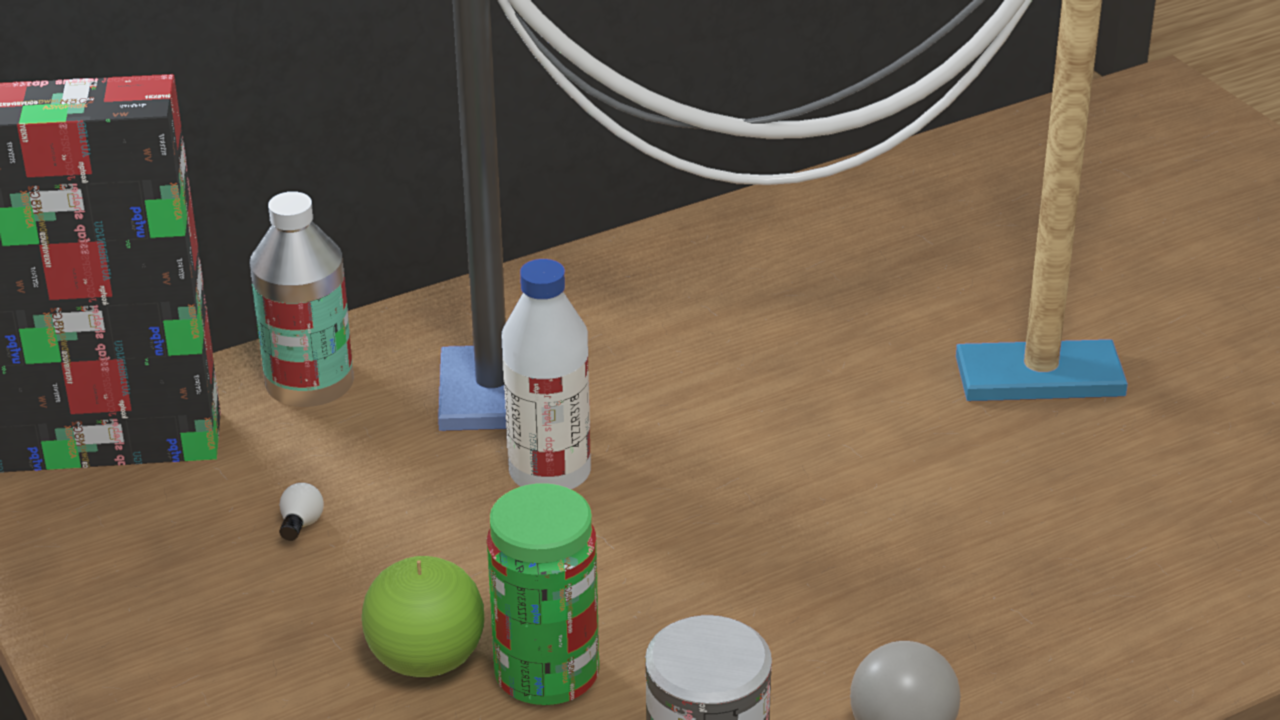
From one end to the other, the jar is roughly 0.14 metres.
To fit around the jar, the fingers should spread 0.07 metres.
Relative to the camera, the bottle seen at (546, 382) sits at a depth of 1.65 metres.
The segment joining the bottle seen at (546, 382) and the jar seen at (543, 594) has a length of 0.22 metres.
The picture puts the jar at a depth of 1.47 metres.
